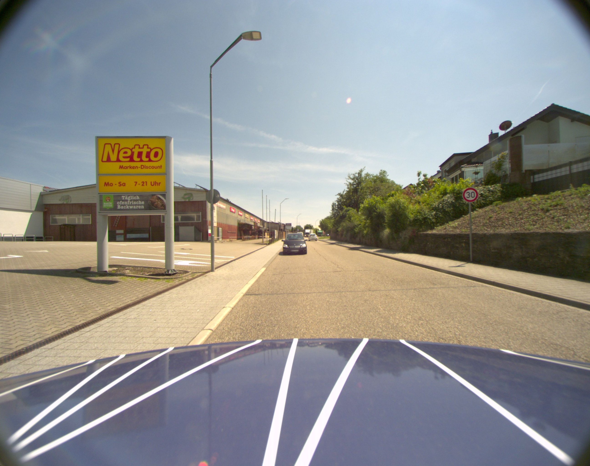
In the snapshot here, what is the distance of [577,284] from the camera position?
526 centimetres

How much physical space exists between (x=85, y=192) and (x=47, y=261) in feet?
83.2

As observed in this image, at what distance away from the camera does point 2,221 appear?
73.8 ft

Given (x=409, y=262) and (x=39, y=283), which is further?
(x=409, y=262)

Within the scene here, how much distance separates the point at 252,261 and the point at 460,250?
10.3m

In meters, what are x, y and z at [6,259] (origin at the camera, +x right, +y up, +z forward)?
(-11.50, -0.94, 8.21)

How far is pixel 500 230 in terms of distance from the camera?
8.53 meters

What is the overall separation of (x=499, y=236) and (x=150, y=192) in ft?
40.7

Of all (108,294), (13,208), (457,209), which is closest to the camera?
(108,294)

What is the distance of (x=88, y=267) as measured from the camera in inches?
311

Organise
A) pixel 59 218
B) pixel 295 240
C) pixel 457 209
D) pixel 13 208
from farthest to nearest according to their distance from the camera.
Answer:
1. pixel 59 218
2. pixel 13 208
3. pixel 295 240
4. pixel 457 209

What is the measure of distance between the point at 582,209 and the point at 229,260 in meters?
14.8

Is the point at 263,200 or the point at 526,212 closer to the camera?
the point at 526,212

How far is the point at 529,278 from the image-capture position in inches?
238

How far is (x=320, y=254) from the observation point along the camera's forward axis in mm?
15279

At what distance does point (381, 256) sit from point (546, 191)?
968 cm

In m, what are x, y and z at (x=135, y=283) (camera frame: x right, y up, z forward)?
(-4.96, -1.48, 6.38)

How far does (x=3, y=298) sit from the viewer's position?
14.8 feet

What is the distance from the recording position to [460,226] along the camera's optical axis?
11104 millimetres

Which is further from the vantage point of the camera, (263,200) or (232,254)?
(263,200)

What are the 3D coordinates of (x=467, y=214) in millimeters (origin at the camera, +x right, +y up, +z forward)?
(10237, 1280, 12391)

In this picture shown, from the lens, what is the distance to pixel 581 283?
5.22 metres

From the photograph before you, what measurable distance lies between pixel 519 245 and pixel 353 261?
6.32 meters
